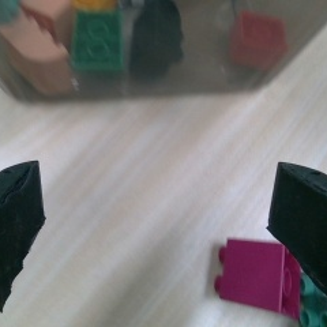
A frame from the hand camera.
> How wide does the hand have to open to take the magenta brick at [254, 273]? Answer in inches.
~1.6 inches.
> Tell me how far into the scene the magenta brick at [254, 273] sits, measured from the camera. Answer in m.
~0.145 metres.
